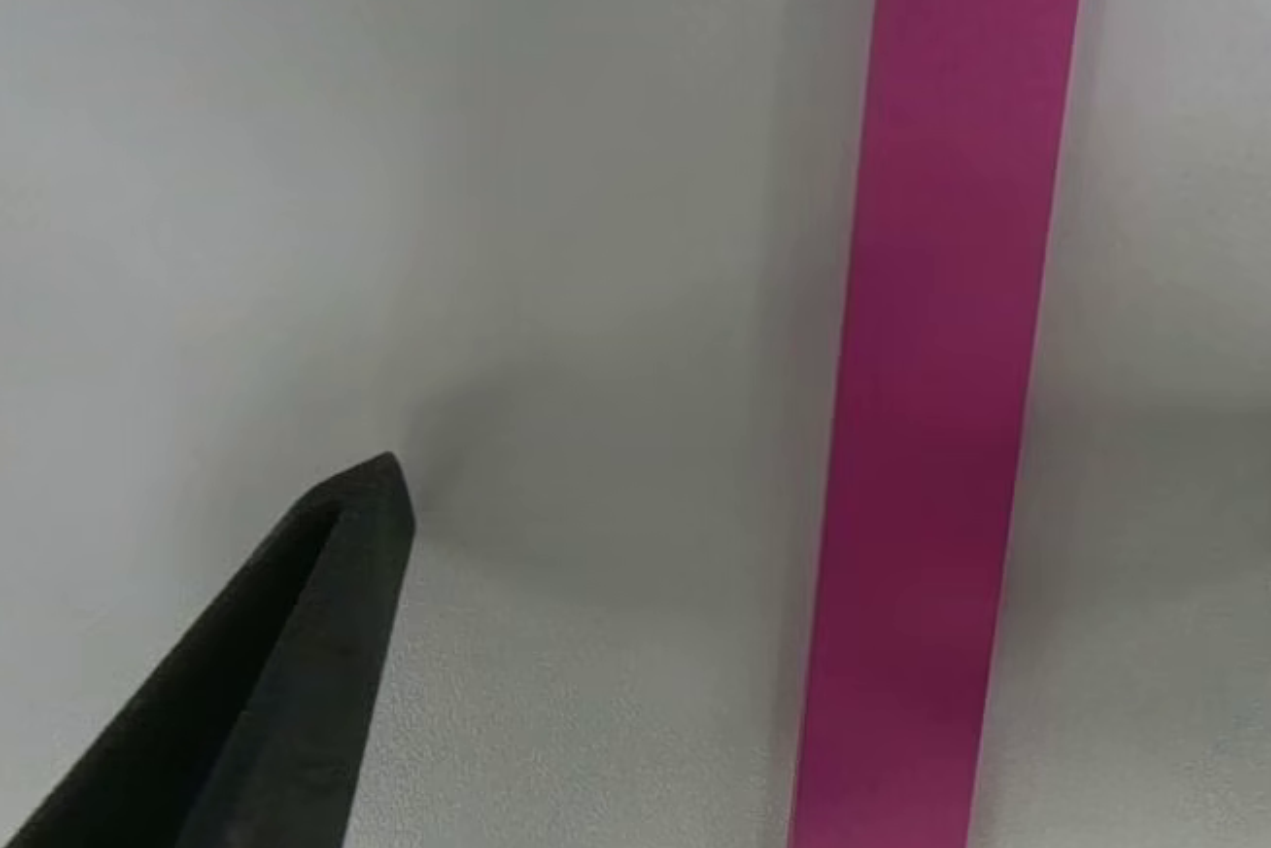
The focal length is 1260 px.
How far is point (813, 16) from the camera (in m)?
0.118
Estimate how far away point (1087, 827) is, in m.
0.134
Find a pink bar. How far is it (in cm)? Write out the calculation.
Pixel: (887, 833)
Edges: (835, 424), (1018, 447)
Size in the image = sqrt((1018 - 835)^2 + (447 - 424)^2) = 184 px
True size: about 1.7 cm
Distance from the camera = focal length * true size / size in the image = 1260 * 1.7 / 184 = 11.6 cm
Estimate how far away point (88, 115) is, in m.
0.122
